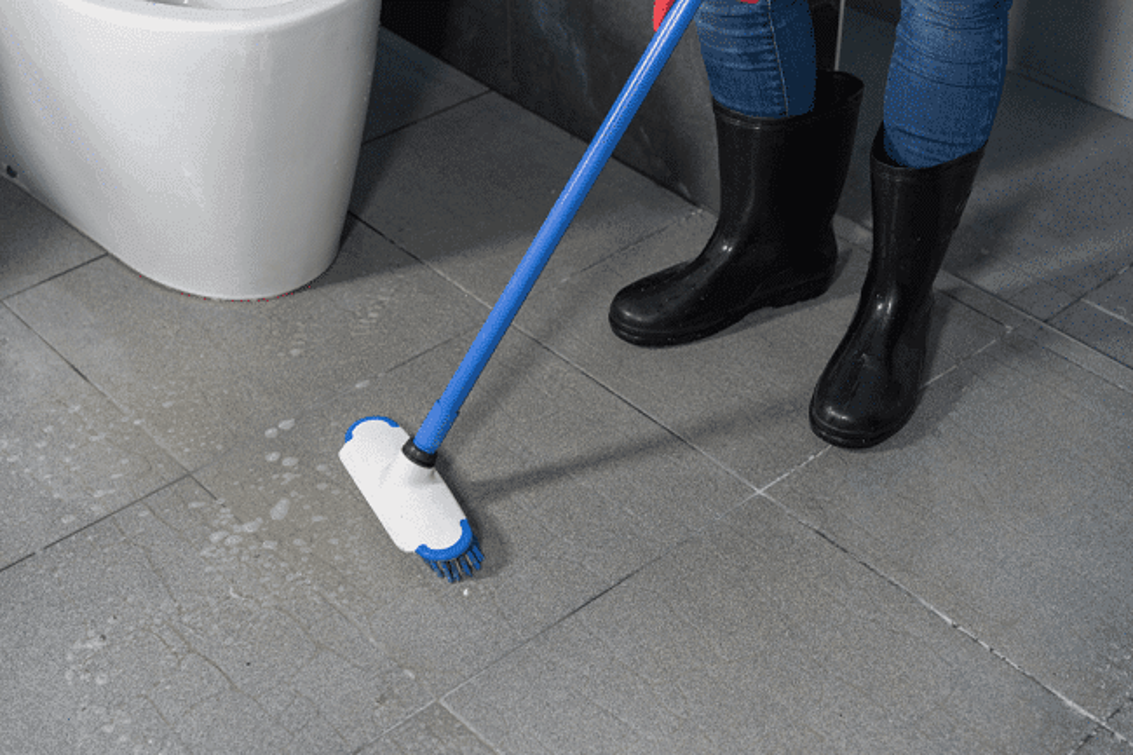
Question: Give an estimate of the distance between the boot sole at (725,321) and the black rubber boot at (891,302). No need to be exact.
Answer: approx. 0.2 metres

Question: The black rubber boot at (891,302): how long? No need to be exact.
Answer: approx. 0.3 metres

